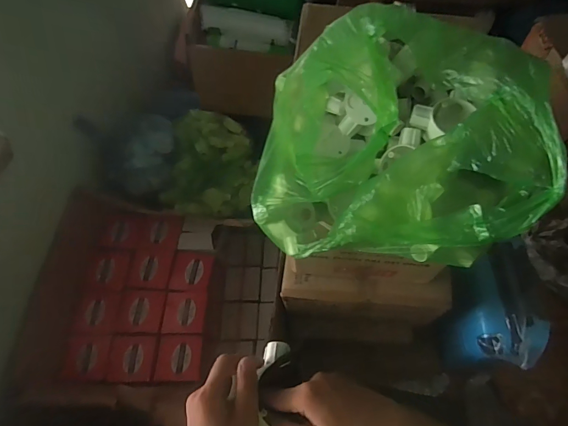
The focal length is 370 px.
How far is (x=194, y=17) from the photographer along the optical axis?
47.50 inches

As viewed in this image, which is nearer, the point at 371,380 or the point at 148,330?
the point at 148,330

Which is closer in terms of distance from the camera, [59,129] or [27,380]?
[27,380]

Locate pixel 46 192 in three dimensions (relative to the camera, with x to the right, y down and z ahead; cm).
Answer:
(-63.7, -5.2, 110.8)

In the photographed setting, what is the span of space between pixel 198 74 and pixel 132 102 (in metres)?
0.236

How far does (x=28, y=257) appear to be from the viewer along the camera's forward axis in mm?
1051

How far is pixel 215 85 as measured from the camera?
4.201 feet

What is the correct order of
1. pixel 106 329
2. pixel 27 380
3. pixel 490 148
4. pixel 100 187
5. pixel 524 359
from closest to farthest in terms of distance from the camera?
pixel 490 148 → pixel 524 359 → pixel 27 380 → pixel 106 329 → pixel 100 187

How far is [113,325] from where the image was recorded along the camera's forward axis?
3.662 feet

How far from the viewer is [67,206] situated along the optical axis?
3.833ft

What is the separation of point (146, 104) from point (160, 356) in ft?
2.746

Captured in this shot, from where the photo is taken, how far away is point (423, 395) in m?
1.269

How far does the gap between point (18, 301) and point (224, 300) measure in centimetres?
52.4

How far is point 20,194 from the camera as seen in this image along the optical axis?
103.8cm

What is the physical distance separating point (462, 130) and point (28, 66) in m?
1.081

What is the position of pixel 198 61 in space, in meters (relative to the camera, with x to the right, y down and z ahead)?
(-0.264, -0.489, 1.251)

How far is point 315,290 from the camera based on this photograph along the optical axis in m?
0.831

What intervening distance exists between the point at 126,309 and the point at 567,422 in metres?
1.482

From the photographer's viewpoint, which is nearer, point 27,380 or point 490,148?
point 490,148

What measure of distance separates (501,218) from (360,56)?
0.725 feet

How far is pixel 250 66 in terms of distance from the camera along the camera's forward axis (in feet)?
4.043

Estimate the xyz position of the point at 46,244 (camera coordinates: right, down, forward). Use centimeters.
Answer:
(-63.8, 9.0, 110.4)

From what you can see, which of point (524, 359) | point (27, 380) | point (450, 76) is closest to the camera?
point (450, 76)
